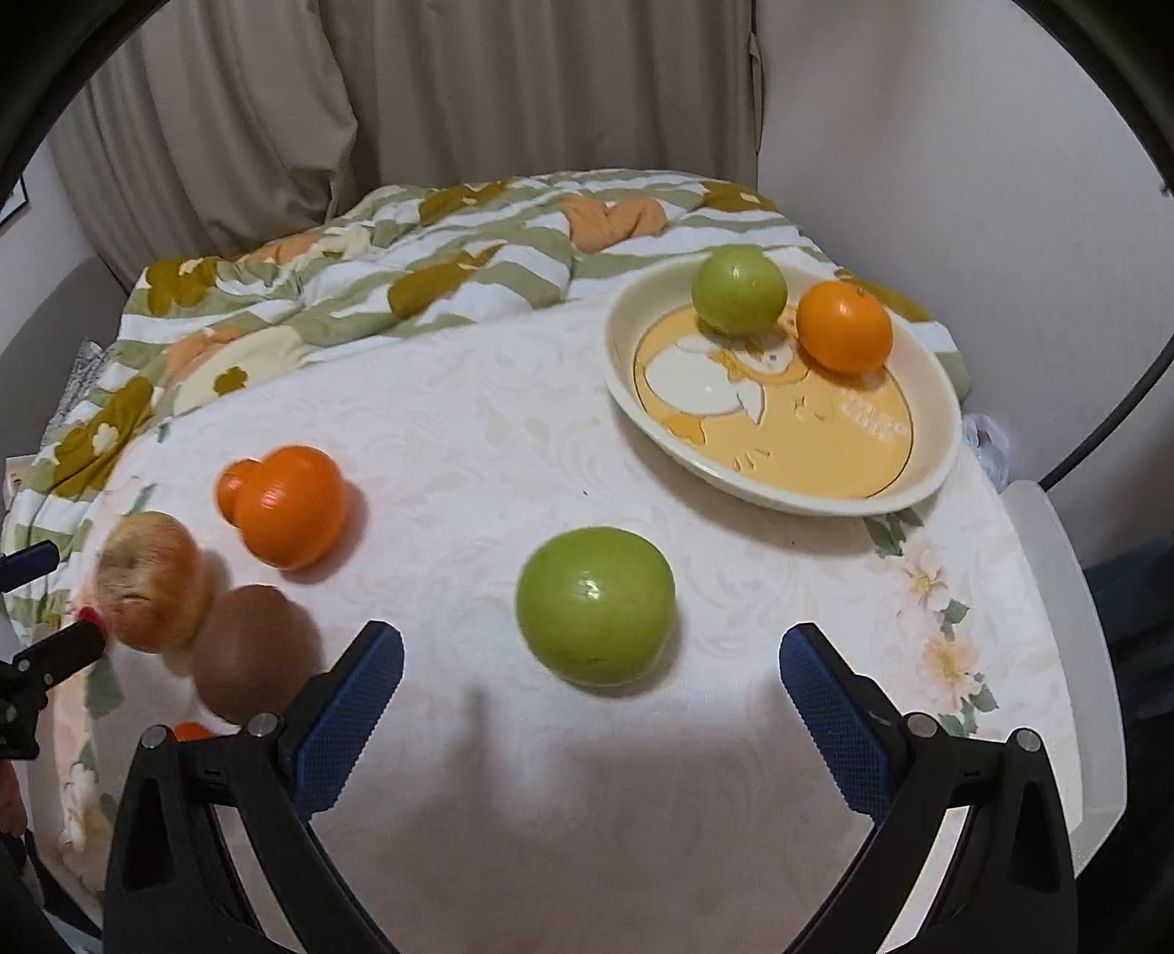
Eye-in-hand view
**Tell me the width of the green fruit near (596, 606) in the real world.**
48 mm.

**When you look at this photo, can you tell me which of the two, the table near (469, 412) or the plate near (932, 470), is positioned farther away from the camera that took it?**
The table.

